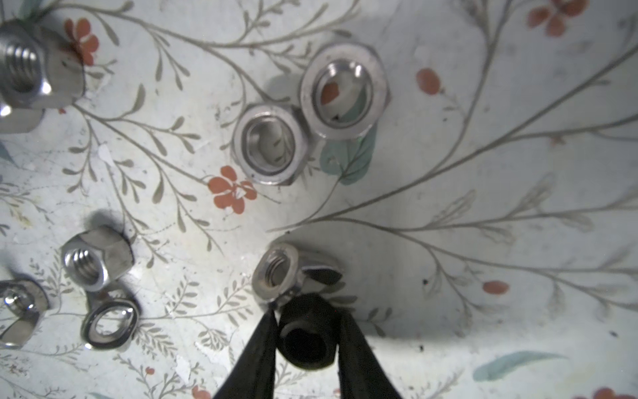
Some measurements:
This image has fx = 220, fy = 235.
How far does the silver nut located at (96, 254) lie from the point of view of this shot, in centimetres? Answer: 9.4 cm
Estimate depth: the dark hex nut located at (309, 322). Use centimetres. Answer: 8.0 cm
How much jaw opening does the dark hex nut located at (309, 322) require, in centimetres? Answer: 2.2 cm
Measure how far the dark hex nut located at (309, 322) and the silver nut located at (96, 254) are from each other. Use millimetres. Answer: 92 mm
